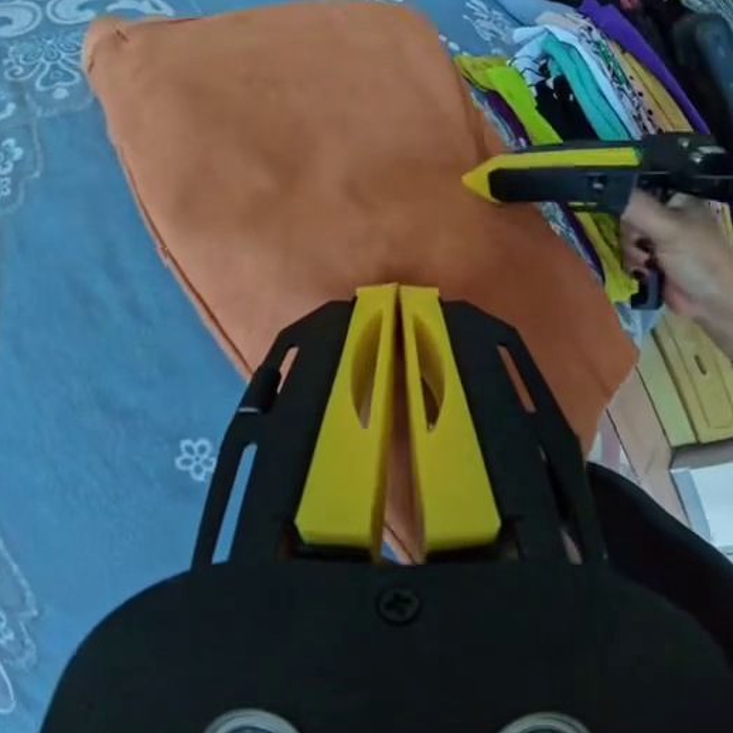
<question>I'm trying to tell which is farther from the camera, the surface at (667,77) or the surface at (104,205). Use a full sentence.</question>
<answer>Of the surface at (667,77) and the surface at (104,205), the more remote from the camera is the surface at (667,77).</answer>
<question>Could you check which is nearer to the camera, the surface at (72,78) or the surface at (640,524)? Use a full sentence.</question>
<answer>Of the surface at (72,78) and the surface at (640,524), the camera is closer to the surface at (72,78).</answer>
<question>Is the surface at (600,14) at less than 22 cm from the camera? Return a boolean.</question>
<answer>false</answer>
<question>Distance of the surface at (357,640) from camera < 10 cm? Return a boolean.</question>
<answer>true</answer>
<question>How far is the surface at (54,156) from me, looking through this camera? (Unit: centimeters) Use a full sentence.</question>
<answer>From the lens, the surface at (54,156) is about 22.4 cm away.</answer>
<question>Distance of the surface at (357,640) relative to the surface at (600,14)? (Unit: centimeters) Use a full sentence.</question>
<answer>The surface at (600,14) and the surface at (357,640) are 68.7 cm apart.</answer>
